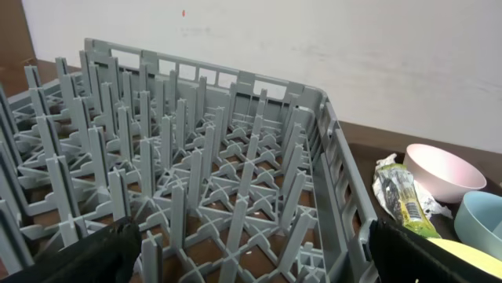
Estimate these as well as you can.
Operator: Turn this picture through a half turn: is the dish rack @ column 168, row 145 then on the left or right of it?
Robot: right
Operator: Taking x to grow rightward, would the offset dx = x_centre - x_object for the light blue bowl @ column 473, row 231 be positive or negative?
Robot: negative
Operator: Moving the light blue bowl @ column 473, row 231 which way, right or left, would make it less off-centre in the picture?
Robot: left
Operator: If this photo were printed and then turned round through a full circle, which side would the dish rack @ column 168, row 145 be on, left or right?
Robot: left
